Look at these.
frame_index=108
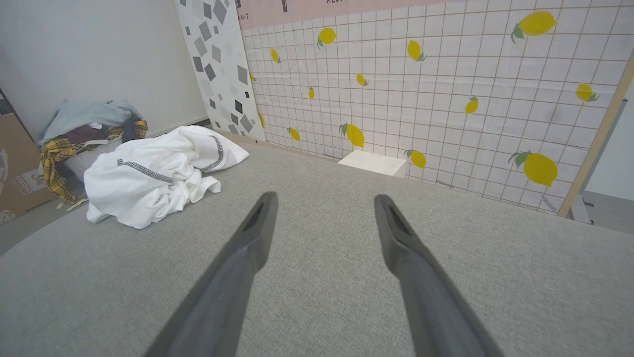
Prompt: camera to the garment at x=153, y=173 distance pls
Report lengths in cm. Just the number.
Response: 33.7

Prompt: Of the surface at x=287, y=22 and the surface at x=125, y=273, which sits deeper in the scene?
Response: surface at x=287, y=22

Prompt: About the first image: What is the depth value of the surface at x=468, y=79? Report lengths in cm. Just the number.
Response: 66.0

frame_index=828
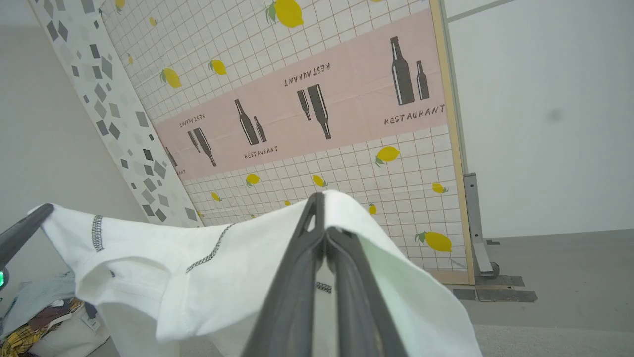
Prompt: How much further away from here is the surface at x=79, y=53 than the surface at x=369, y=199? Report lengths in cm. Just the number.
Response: 29.3

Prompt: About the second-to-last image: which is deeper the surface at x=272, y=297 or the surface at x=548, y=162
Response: surface at x=548, y=162

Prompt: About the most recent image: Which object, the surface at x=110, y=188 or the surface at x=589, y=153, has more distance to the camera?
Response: surface at x=110, y=188

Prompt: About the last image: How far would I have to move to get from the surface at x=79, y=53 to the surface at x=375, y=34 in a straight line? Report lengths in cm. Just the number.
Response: 148.7

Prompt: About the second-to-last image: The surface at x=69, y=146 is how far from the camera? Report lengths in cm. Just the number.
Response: 108.5

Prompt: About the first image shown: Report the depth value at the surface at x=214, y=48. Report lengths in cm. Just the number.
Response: 123.9

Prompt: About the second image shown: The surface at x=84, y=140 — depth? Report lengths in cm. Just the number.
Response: 135.5

